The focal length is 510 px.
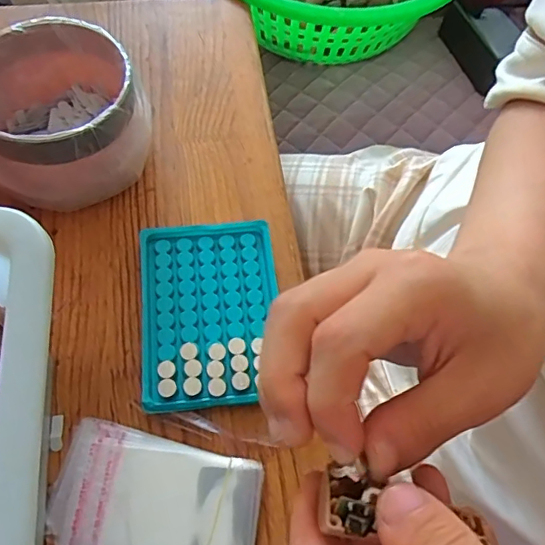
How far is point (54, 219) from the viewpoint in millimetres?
374

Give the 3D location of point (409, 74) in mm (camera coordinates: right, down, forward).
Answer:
(160, -233, 598)

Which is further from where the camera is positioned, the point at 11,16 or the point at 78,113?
the point at 11,16

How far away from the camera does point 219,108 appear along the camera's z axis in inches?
17.34

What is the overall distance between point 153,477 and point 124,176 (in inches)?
8.41

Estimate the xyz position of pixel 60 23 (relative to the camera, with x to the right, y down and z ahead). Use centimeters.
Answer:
(-15.5, -18.3, 35.7)

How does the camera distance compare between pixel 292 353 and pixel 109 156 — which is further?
pixel 109 156

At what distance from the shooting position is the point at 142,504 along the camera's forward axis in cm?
29.4

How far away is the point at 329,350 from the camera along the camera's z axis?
5.86 inches

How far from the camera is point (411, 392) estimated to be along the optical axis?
169 millimetres

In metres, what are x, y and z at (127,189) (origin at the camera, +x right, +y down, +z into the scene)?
(-0.114, -0.066, 0.390)

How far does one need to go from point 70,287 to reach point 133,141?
0.379ft

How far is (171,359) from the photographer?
12.91 inches

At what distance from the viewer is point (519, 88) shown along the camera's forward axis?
301 mm

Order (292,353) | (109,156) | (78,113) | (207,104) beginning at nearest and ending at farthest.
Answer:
(292,353) → (109,156) → (78,113) → (207,104)

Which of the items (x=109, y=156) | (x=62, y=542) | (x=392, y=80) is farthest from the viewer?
(x=392, y=80)

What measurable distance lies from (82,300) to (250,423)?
0.145 metres

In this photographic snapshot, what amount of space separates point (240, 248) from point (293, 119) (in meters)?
0.263

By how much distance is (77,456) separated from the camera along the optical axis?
30.1 cm

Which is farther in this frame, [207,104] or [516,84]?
[207,104]

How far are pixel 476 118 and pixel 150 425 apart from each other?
474 mm

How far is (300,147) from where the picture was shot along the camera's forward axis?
1.872 ft

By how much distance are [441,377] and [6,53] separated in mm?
366
